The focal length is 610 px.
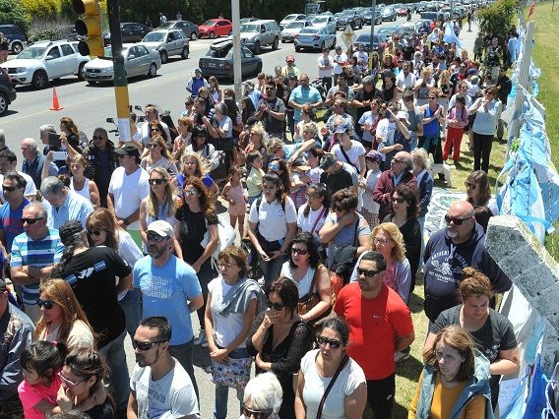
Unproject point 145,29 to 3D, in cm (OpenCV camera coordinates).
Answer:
(-865, -1161, 3909)

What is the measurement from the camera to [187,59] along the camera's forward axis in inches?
1308

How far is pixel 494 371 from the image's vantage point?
431 centimetres

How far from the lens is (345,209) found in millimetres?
6025

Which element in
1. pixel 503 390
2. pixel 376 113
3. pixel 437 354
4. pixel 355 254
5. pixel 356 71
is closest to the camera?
pixel 437 354

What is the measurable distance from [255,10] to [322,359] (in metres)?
57.9

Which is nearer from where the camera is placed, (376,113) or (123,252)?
(123,252)

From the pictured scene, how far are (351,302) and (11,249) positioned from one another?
3.64 meters

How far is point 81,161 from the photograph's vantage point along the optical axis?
24.2 ft

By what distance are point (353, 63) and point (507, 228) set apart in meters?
18.0

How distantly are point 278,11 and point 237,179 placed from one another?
57.0m

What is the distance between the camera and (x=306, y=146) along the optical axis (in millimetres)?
8789

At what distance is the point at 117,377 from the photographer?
532cm

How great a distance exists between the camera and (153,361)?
3.88 meters

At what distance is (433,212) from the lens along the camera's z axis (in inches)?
377

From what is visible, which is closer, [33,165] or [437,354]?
[437,354]

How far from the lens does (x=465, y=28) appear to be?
66423mm

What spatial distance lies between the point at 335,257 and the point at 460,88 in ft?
27.6

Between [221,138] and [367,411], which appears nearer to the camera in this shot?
[367,411]

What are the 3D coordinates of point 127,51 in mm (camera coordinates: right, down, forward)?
(-6522, -6771, 26027)

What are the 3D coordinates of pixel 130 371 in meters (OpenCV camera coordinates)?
(-1.55, 1.68, 6.26)

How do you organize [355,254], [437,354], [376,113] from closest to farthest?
1. [437,354]
2. [355,254]
3. [376,113]

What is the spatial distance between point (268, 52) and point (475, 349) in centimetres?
3496
